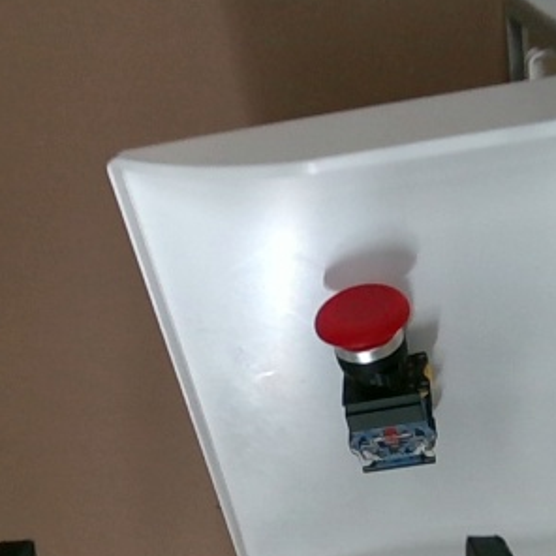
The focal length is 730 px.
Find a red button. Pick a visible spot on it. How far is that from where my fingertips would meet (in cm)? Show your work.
Where the fingertips would meet: pixel (251, 551), depth ≈ 16.4 cm
Red button: pixel (363, 316), depth ≈ 29.1 cm
Ahead = object depth - fingertip depth = 29.1 - 16.4 = 12.7 cm
Right of the fingertips ≈ 3.6 cm
Down from the fingertips ≈ -4.8 cm
Distance = √(ahead² + right² + down²) = √(12.7² + 3.6² + (-4.8)²) = 14.0 cm
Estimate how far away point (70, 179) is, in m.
0.45
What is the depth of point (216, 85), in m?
0.41
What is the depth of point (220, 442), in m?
0.36
